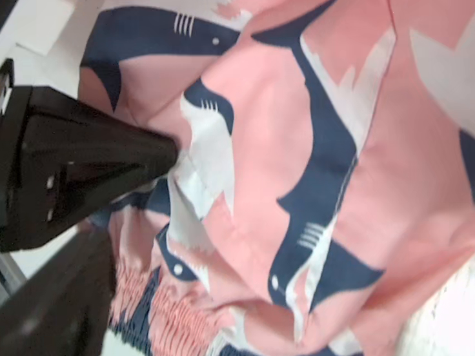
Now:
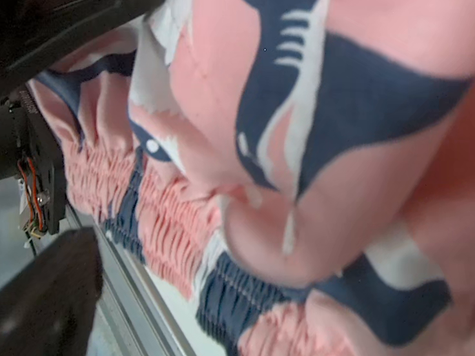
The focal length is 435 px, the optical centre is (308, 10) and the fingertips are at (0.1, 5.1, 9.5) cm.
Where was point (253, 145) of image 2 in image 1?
[284, 284]
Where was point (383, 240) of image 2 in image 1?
[339, 333]
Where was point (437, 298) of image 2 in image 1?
out of view
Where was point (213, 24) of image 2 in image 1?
[252, 210]
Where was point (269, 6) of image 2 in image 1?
[297, 215]
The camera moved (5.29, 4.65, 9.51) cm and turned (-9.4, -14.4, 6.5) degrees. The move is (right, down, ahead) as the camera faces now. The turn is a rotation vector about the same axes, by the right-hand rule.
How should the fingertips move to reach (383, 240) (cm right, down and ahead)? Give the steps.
In image 1: (339, 333)
Lens distortion: small
With the camera's turn undone = (339, 333) rotated by (9.4, 14.4, -6.5) degrees = (476, 237)
Disparity in x = 476 - 383 = 93 px
Pixels from centre = 476 - 308 = 168 px
Depth = (focal length * move right - pixels from centre * move ahead) / disparity = (435 * 5.29 - 168 * 9.51) / 93 = (2301.15 - 1597.68) / 93 = 703.47 / 93 = 7.6 cm
Right of the camera ≈ 1.3 cm
Down from the camera ≈ 3.7 cm
Offset = (right, down, depth) - fingertips = (1.3, 3.7, 7.6) - (0.1, 5.1, 9.5) = (1.2, -1.4, -1.9) cm
Would the fingertips close on that exact spot? no
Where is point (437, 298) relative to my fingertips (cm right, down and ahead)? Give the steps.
In image 1: out of view, so can't triangulate
Depth ≈ 8.1 cm
Right of the camera ≈ 2.4 cm
Down from the camera ≈ 5.0 cm
Offset = (right, down, depth) - fingertips = (2.4, 5.0, 8.1) - (0.1, 5.1, 9.5) = (2.3, -0.1, -1.4) cm
Would the fingertips close on that exact spot? maybe
